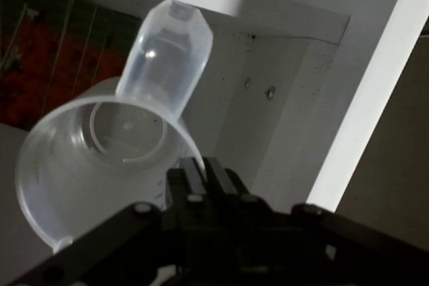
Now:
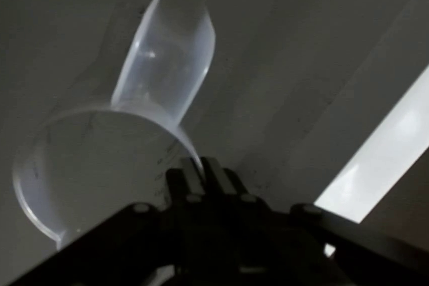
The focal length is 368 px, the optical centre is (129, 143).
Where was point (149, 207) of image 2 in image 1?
on the gripper
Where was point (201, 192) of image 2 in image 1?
on the gripper
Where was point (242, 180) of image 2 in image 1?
on the gripper
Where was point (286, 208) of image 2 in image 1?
on the gripper
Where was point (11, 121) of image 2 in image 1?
hidden
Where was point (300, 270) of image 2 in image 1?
on the gripper
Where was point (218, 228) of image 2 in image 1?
on the gripper
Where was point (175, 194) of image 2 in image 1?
on the gripper
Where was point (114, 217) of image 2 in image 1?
on the gripper
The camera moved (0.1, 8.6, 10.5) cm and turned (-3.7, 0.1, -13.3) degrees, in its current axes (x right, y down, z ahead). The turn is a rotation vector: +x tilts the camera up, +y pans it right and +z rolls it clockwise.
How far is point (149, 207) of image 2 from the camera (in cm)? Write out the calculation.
Match in image 1: it moves with the camera, so can't triangulate
Estimated depth ≈ 12.1 cm
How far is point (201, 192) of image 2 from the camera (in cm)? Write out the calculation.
Match in image 1: it moves with the camera, so can't triangulate
Estimated depth ≈ 13.8 cm
